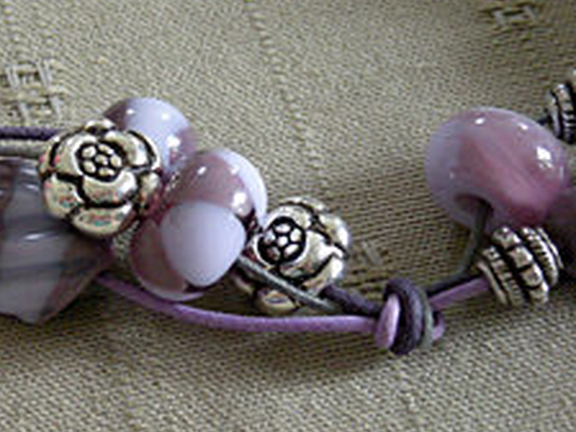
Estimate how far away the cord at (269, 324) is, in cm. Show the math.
Endpoints: (102, 285), (487, 290)
Actual size ≈ 3.7 cm
Size in the image = √((487 - 102)² + (290 - 285)²) = 385 px
Focal length ≈ 2740 px
Distance from the camera = focal length × actual size / size in the image = 2740 × 3.7 / 385 = 26.3 cm
